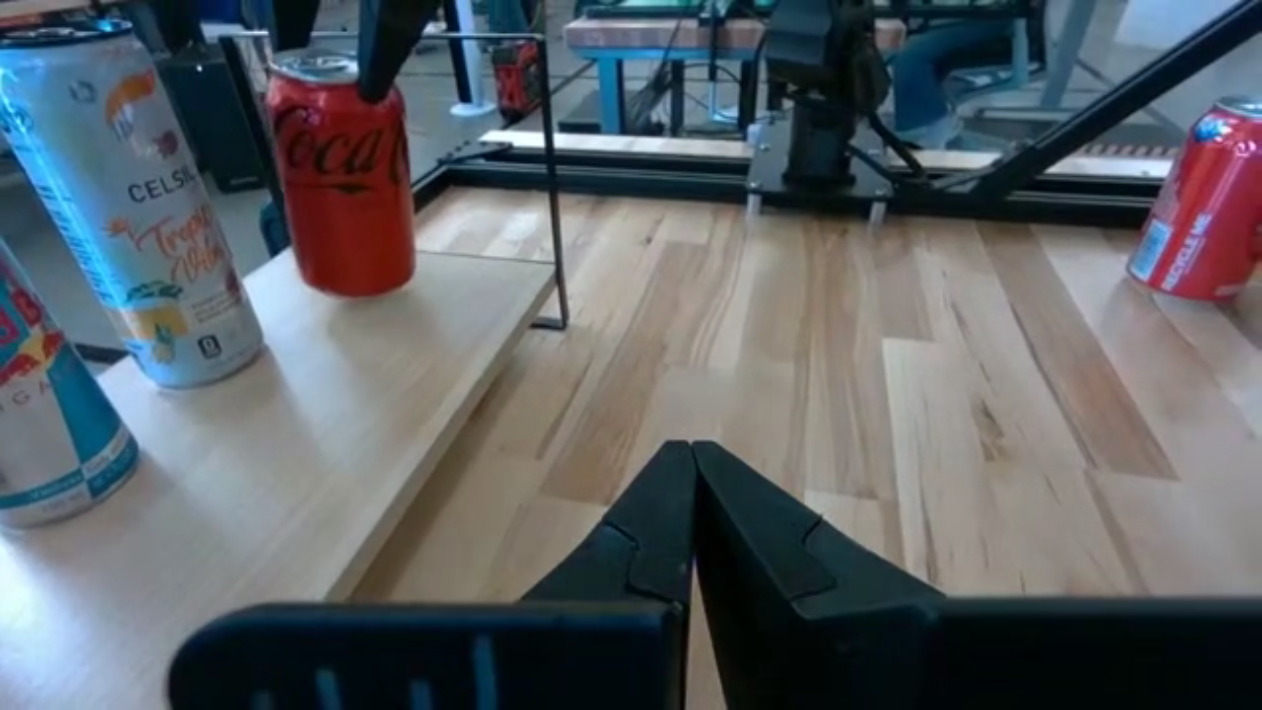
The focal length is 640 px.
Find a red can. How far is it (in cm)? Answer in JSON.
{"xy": [340, 137], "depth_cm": 30.4}
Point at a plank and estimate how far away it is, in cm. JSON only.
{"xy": [296, 450], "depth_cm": 27.6}
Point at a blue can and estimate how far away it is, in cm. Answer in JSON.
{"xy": [68, 444], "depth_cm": 23.9}
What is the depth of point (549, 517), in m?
0.298
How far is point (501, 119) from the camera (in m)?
3.829
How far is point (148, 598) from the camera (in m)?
0.217
